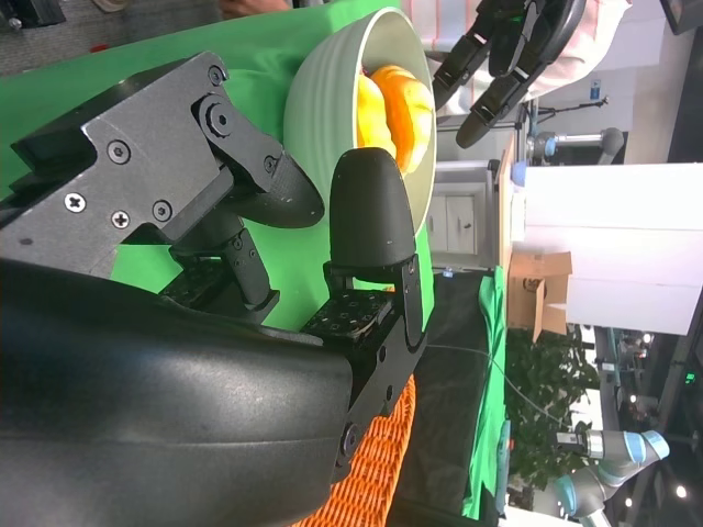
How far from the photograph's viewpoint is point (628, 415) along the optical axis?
16.526 feet

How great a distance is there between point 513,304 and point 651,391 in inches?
147.68

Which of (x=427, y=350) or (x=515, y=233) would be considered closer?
(x=427, y=350)

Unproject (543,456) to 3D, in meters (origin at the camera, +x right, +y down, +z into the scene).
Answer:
(1.671, 1.749, 3.801)

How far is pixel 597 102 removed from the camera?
4.098 meters

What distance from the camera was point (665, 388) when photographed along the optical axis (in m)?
4.830

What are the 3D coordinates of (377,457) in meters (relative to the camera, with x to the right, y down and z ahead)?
(0.021, 0.204, 0.443)

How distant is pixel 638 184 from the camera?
2206mm

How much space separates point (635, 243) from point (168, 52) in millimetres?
2694

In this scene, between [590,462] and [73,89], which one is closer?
[73,89]

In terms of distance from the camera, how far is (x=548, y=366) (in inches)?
171.88

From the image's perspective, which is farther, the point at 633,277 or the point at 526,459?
the point at 526,459

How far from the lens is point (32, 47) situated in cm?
83.1

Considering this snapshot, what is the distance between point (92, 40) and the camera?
37.07 inches

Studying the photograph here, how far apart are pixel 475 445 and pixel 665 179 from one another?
6.398ft

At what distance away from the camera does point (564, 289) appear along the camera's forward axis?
244.2 centimetres

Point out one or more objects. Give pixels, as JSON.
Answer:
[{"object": "bowl", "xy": [330, 87]}]

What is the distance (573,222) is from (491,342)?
1.548 meters
